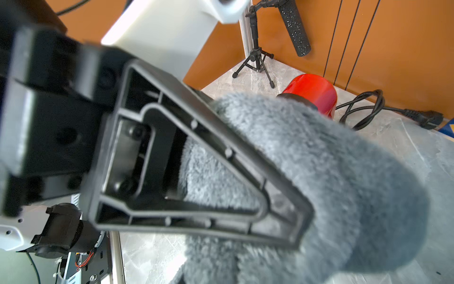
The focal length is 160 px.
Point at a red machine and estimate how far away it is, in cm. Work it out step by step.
Position in the image: (309, 89)
Edge pixels: (290, 83), (336, 101)
Apparent span = sqrt((336 - 290)**2 + (101 - 83)**2) = 49 px
Actual span ~ 7.3 cm
Distance = focal length * actual span / apparent span = 160 * 7.3 / 49 = 23.8 cm
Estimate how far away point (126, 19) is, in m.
0.076
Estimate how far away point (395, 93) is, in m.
0.381
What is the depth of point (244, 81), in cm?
59.8
